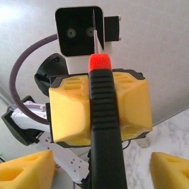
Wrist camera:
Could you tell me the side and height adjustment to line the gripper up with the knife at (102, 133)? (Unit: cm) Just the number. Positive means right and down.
0.0, -2.8
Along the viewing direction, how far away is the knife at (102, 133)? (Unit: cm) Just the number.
7.0
